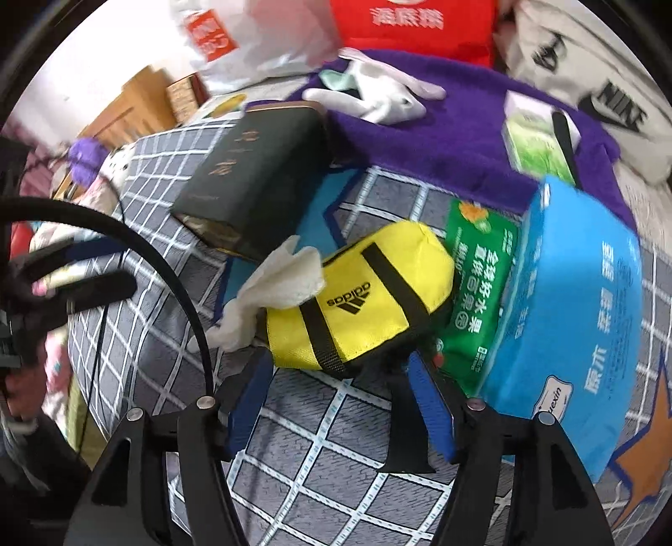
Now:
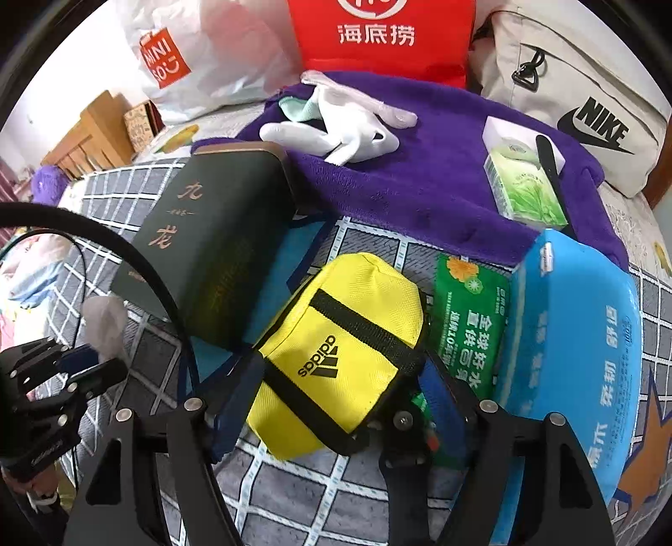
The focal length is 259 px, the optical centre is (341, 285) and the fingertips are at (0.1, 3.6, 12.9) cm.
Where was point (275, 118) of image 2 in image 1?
[317, 86]
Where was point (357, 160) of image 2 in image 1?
[387, 122]
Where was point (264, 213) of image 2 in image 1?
[306, 159]
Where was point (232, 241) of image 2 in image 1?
[277, 179]
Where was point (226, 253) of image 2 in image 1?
[271, 188]
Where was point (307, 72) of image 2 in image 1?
[345, 49]
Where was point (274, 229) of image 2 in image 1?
[313, 173]
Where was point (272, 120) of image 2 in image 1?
[315, 87]
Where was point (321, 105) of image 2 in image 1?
[357, 76]
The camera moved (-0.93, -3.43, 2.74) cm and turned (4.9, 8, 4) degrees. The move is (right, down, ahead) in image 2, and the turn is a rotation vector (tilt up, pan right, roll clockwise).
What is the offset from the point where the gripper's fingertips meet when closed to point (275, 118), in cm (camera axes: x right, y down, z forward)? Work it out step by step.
In image 1: (317, 86)
Lens distortion: too large to triangulate
Estimated depth ≈ 21.4 cm
Right of the camera ≈ -6.6 cm
Down from the camera ≈ -16.8 cm
From the fingertips = (right, down, depth) - fingertips = (-6.6, -16.8, 21.4) - (0.1, 3.6, 12.9) = (-6.7, -20.4, 8.5) cm
Is that point where the fingertips would close? no
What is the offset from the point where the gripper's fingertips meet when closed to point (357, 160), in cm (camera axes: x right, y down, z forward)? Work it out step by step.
In image 1: (387, 122)
Lens distortion: too large to triangulate
Estimated depth ≈ 19.0 cm
Right of the camera ≈ 1.3 cm
Down from the camera ≈ -10.1 cm
From the fingertips = (right, down, depth) - fingertips = (1.3, -10.1, 19.0) - (0.1, 3.6, 12.9) = (1.2, -13.7, 6.1) cm
Is that point where the fingertips would close? no
